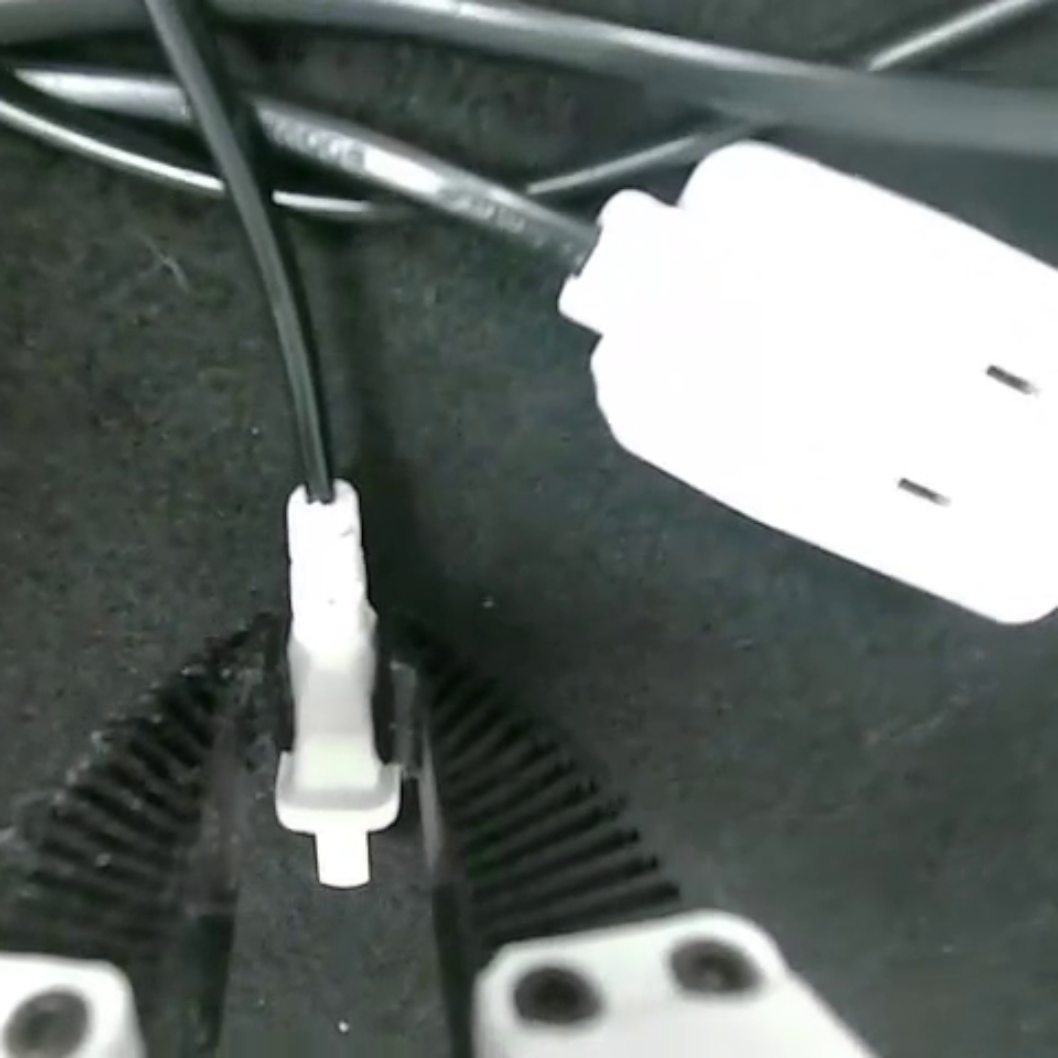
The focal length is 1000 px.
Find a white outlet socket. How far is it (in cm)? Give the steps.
Pixel: (860, 422)
Edges: (787, 531), (924, 206)
Apparent size = √((924 - 787)² + (531 - 206)²) = 353 px
Actual size ≈ 3.2 cm
Distance = focal length × actual size / apparent size = 1000 × 3.2 / 353 = 9.1 cm
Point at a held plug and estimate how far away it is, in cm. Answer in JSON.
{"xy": [333, 684], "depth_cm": 11.9}
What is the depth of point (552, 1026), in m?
0.074
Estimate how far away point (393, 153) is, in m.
0.098
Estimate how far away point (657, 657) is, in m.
0.129
